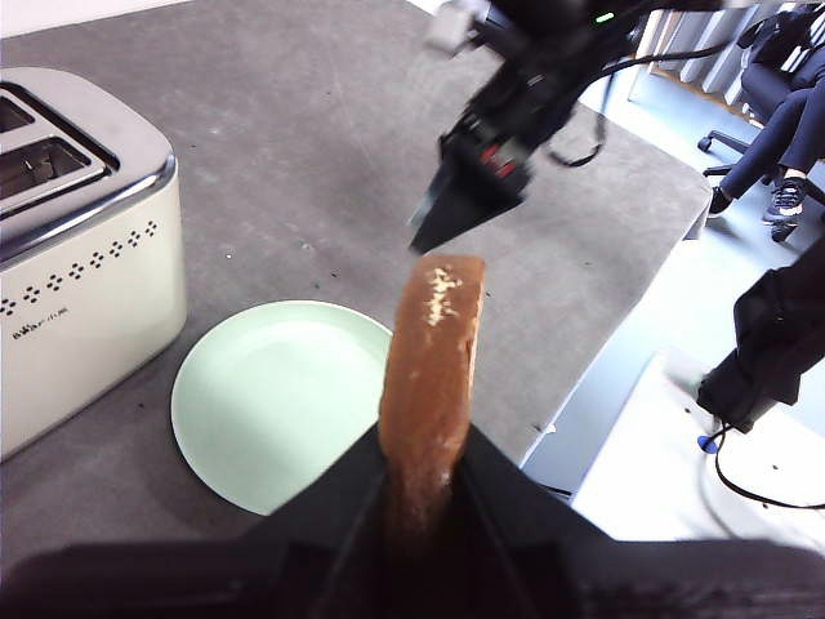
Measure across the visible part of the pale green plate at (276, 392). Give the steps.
Actual size ≈ 18.8 cm
Edges: (196, 472), (356, 312)
Size in the image = √((356 − 196)² + (472 − 312)²) = 226 px
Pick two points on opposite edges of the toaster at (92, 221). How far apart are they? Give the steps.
Actual size ≈ 21.8 cm
Edges: (92, 85), (92, 399)
Size in the image = 399 − 85 = 314 px
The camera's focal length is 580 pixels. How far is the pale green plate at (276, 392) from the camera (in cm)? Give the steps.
Depth = focal length × actual size / size in the image = 580 × 18.8 / 226 = 48.2 cm
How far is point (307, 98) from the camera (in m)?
0.79
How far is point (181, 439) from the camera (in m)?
0.43
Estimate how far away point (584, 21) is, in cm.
35.8
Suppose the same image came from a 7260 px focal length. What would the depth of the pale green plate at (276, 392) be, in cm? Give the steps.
Depth = focal length × actual size / size in the image = 7260 × 18.8 / 226 = 603.9 cm
